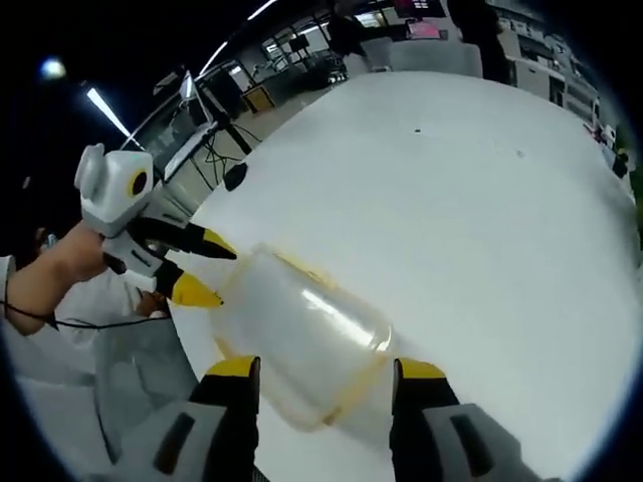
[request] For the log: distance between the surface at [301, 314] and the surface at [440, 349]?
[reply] Going straight from the surface at [301, 314] to the surface at [440, 349] covers 6.3 inches.
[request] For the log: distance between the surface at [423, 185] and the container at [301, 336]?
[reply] Going straight from the surface at [423, 185] to the container at [301, 336] covers 10.2 inches.
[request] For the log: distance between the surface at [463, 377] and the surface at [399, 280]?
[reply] Going straight from the surface at [463, 377] to the surface at [399, 280] covers 4.9 inches.
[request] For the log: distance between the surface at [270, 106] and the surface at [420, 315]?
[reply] Going straight from the surface at [270, 106] to the surface at [420, 315] covers 182.5 inches.
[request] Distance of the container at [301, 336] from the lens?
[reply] From the viewpoint of this photo, the container at [301, 336] is 9.0 inches away.
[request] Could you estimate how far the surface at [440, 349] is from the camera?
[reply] The z-distance from the camera to the surface at [440, 349] is 6.4 inches.
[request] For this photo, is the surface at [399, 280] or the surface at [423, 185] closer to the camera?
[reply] Weighing the surface at [399, 280] against the surface at [423, 185] for camera distance, the nearer is the surface at [399, 280].
